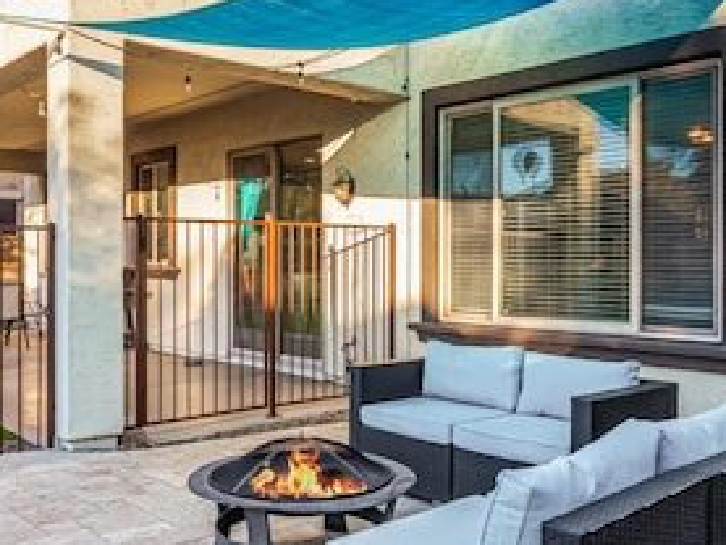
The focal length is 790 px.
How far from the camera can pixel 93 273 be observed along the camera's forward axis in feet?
19.0

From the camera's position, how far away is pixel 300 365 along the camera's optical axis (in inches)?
366

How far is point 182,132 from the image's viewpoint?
10.9m

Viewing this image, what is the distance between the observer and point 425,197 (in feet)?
24.7

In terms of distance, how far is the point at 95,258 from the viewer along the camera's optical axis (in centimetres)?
579

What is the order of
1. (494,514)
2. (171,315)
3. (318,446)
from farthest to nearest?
(171,315)
(318,446)
(494,514)

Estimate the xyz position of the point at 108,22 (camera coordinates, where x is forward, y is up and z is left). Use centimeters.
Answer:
(562, 178, 180)

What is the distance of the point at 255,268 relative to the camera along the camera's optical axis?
392 inches

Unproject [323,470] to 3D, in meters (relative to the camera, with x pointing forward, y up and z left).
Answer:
(3.50, -0.86, 0.17)

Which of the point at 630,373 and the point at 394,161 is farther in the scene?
the point at 394,161

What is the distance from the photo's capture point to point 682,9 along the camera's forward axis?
5.66 meters

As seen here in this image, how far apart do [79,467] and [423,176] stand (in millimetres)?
3994

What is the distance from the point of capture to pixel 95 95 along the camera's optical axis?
579 cm

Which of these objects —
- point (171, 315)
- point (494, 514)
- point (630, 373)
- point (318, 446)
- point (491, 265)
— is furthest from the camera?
point (171, 315)

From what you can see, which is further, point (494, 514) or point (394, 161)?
point (394, 161)

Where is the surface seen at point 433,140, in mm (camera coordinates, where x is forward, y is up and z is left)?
(7523, 1266, -675)

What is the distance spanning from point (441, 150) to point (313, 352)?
3.00 m

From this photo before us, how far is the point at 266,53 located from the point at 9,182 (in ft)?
41.8

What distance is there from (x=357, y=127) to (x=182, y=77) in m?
1.85

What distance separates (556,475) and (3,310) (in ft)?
33.9

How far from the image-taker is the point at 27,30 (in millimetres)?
6103

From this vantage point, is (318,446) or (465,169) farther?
(465,169)

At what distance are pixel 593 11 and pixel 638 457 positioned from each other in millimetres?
4583
